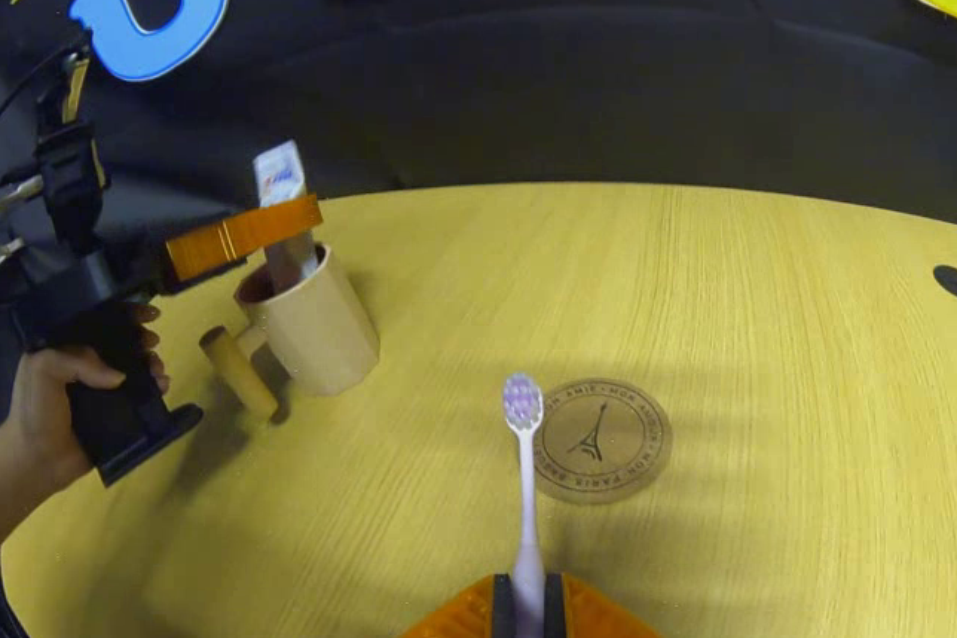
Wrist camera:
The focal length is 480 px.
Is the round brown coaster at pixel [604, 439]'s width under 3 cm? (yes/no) no
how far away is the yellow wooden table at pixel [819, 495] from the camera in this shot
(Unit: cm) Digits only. 20.9
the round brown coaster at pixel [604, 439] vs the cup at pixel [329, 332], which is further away cup
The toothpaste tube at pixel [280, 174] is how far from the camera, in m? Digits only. 0.272
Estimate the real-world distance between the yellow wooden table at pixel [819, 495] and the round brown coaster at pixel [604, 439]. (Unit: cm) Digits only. 13.0
